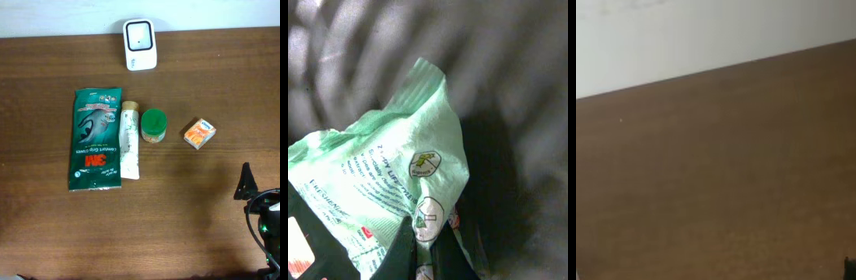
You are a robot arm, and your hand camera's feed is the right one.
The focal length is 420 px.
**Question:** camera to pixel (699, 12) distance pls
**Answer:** approx. 598 millimetres

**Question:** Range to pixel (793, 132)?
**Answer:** approx. 472 millimetres

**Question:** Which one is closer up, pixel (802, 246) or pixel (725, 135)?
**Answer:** pixel (802, 246)

